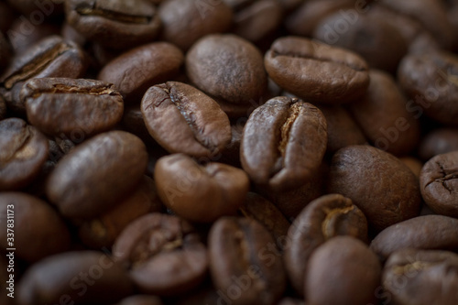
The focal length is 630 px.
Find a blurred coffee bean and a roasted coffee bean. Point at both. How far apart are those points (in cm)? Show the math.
Blurred coffee bean: pixel (200, 188), depth ≈ 5.8 cm
Roasted coffee bean: pixel (316, 70), depth ≈ 7.1 cm
Gap in the image plane ≈ 1.8 cm
Depth gap = 7.1 − 5.8 = 1.3 cm
Straight-line distance = √(gap in the image plane² + depth gap²) = √(1.8² + 1.3²) = 2.2 cm
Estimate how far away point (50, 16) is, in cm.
8.1
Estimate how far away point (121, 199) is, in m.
0.061
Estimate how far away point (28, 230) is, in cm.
5.7
